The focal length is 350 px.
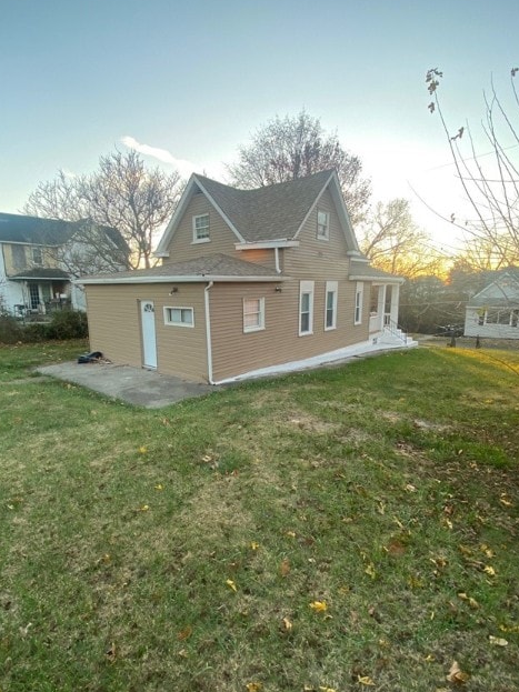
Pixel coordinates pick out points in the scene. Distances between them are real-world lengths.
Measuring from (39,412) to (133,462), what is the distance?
3.41 metres

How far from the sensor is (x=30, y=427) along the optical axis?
6.05m

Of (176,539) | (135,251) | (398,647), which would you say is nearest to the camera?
(398,647)

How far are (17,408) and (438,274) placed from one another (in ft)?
26.8

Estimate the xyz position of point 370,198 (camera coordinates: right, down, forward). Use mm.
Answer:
(8023, -10786, 26436)

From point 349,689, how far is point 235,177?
29.0m

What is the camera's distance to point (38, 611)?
2.43 m

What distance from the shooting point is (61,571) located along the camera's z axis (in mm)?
2839

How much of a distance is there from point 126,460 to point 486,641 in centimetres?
424

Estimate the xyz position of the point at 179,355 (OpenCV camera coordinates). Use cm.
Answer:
(-238, 30, 1011)

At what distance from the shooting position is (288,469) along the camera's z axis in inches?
184

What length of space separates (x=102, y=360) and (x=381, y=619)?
12398 mm

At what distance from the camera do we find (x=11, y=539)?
10.5 ft

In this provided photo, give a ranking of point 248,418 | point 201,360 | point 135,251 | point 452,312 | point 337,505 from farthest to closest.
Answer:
point 135,251, point 201,360, point 248,418, point 452,312, point 337,505

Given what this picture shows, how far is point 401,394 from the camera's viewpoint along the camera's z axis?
8.56m

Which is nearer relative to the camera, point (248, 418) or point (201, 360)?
point (248, 418)

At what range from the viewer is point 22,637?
224cm

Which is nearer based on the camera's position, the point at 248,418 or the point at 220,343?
the point at 248,418

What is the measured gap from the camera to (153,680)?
79.7 inches

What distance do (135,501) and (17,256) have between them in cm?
3101

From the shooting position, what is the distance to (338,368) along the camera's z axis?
472 inches

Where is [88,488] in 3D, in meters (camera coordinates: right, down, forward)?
(-2.11, 1.75, 4.11)

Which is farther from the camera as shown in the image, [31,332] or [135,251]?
[135,251]
